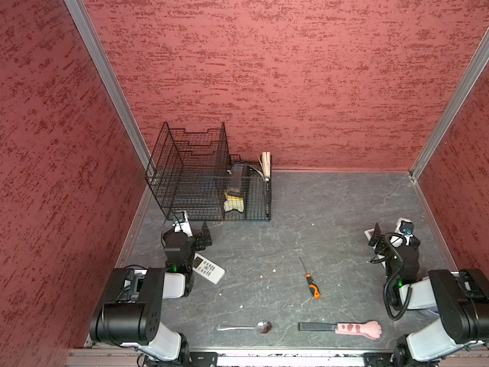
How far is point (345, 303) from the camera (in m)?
0.876
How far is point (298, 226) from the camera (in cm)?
105.7
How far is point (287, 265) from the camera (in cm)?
95.3
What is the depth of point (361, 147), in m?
1.171
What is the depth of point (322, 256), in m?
0.976
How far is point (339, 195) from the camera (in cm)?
115.8
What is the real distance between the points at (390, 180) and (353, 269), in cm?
49.4
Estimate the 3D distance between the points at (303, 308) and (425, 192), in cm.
78.8
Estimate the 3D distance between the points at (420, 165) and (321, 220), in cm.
55.6
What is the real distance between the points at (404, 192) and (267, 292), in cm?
72.5
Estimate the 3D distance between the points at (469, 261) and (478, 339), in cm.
54.4
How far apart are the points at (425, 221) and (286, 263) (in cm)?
59.2
